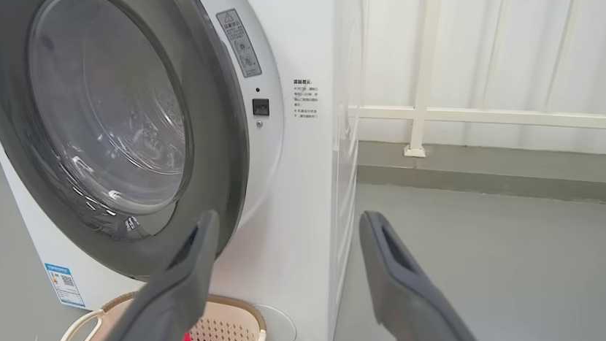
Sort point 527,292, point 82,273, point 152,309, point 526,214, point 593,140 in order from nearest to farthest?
1. point 152,309
2. point 82,273
3. point 527,292
4. point 526,214
5. point 593,140

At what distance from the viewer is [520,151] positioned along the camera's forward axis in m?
1.302

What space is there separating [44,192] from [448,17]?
1.156 meters

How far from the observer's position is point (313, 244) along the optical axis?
1.643 feet

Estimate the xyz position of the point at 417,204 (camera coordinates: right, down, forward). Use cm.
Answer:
(34.4, 10.2, 111.9)

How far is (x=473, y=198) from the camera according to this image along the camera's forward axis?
1.131 m

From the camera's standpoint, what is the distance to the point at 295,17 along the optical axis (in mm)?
380

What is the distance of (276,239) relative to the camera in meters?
0.511

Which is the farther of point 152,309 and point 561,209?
point 561,209

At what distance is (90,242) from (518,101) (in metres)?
1.256

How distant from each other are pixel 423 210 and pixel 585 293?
40.9cm

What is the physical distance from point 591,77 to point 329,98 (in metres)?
1.118

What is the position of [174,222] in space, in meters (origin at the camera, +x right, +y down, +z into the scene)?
(-0.173, 0.070, 0.472)

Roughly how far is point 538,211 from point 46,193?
1.184 metres

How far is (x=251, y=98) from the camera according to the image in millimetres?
449

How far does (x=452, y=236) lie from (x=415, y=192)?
236 mm

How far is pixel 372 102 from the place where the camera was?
1.243m

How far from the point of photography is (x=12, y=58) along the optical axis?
0.455 meters

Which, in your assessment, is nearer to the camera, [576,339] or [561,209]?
[576,339]

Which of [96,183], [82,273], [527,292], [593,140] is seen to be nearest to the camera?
[96,183]

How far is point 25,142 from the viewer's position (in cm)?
50.5

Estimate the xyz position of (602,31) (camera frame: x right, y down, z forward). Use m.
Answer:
(0.864, -0.403, 1.063)

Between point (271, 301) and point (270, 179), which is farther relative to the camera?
point (271, 301)
